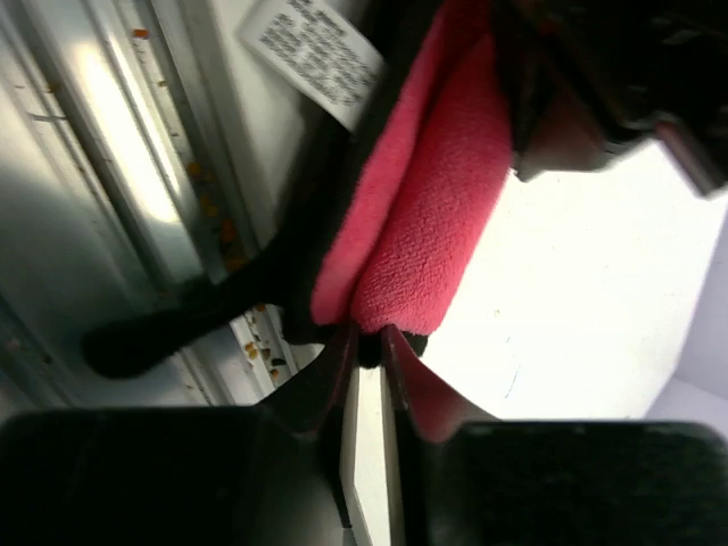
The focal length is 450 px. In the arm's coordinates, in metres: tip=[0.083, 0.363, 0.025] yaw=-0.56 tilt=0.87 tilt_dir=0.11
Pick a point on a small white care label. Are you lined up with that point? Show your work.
Small white care label: at (302, 36)
Going straight down, the gripper lands at: (368, 333)
Offset right in the picture: about -0.014 m
Offset up in the picture: about 0.088 m
Picture right, in the arm's axes = (cos(yaw), sin(yaw)) = (cos(-0.56), sin(-0.56)) = (0.847, -0.531)
Picture up, in the arm's axes = (-sin(yaw), cos(yaw)) = (0.531, 0.847)
Move = offset right * picture right + offset up * picture up = -0.014 * (0.847, -0.531) + 0.088 * (0.531, 0.847) = (0.035, 0.082) m
New position = tip + move = (0.083, 0.363) + (0.035, 0.082) = (0.118, 0.445) m
Length of the move = sqrt(0.035^2 + 0.082^2) = 0.089 m
Lined up (within 0.02 m)? 0.089 >= 0.02, so no
